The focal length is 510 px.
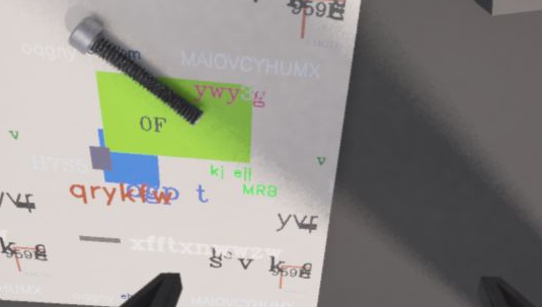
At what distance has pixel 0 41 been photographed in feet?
0.665

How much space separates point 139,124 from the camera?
8.47 inches

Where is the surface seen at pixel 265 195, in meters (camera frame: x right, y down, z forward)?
(-0.002, 0.019, 0.228)

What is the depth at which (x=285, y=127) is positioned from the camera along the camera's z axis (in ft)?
0.693

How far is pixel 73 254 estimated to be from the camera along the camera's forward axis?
25.1 centimetres

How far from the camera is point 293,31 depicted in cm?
19.2

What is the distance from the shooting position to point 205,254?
0.247 meters

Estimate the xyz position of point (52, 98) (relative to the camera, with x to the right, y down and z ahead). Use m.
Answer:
(-0.086, -0.021, 0.213)

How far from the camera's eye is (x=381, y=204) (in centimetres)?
26.6

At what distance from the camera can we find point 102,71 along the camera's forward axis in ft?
0.674
